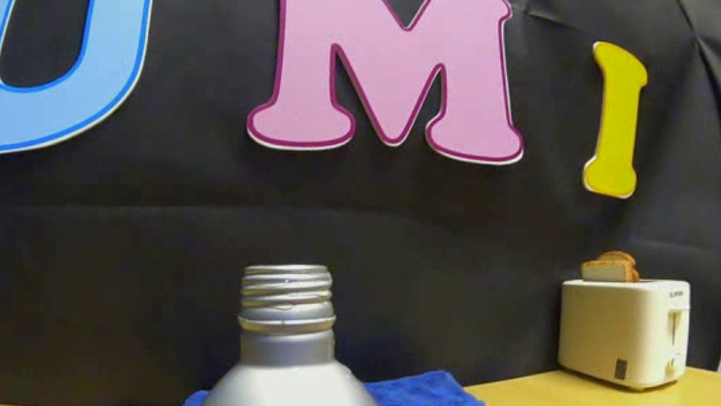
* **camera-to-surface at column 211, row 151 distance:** 17.7 inches.
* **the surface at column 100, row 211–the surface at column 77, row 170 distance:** 2.5 inches.
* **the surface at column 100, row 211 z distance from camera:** 16.4 inches.
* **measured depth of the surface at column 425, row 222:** 20.8 inches.
